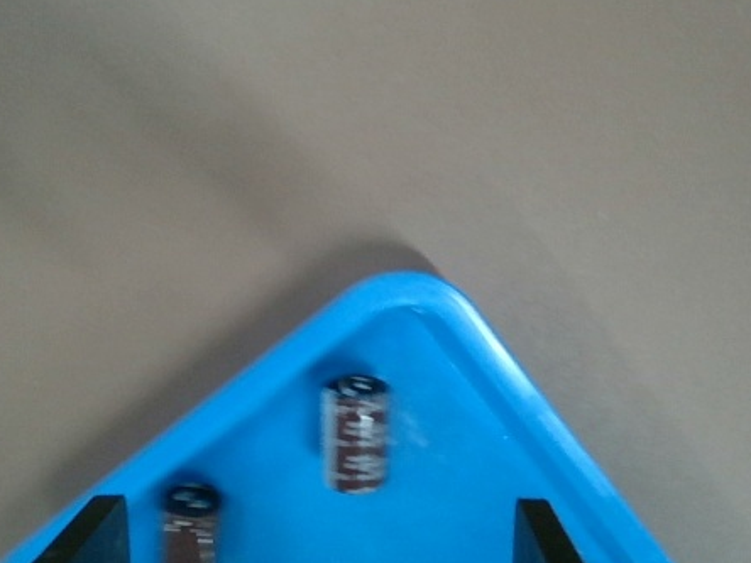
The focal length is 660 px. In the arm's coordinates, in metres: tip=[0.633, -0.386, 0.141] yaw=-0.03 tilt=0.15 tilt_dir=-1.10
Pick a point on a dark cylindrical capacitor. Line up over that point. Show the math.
Dark cylindrical capacitor: pixel (354, 401)
Spot straight below the gripper: (316, 354)
Offset right in the picture ≈ 0.015 m
Offset up in the picture ≈ -0.012 m
Picture right, in the arm's axes = (cos(yaw), sin(yaw)) = (cos(-0.03), sin(-0.03)) = (1.000, -0.030)
Picture up, in the arm's axes = (-sin(yaw), cos(yaw)) = (0.030, 1.000)
Move = offset right × picture right + offset up × picture up = 0.015 × (1.000, -0.030) + (-0.012) × (0.030, 1.000) = (0.015, -0.012) m
Goal = tip + move = (0.633, -0.386) + (0.015, -0.012) = (0.648, -0.398) m
Distance to move = √(0.015² + (-0.012)²) = 0.019 m
Lined up before moving (within 0.02 m)? 0.019 < 0.02, so yes
